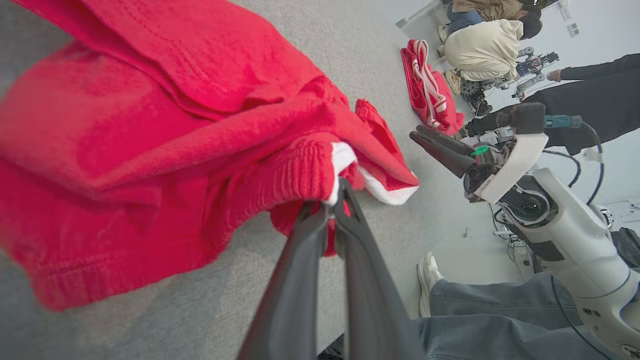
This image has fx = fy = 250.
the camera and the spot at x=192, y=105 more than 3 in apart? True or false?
True
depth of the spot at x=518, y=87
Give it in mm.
It's about 2423 mm away.
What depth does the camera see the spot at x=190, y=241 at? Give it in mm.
132 mm, roughly.
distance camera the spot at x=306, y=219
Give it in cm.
The camera is 8.3 cm from the spot at x=306, y=219.
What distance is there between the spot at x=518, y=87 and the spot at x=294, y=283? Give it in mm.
The distance is about 3250 mm.
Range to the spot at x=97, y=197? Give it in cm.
Depth: 10.2 cm.
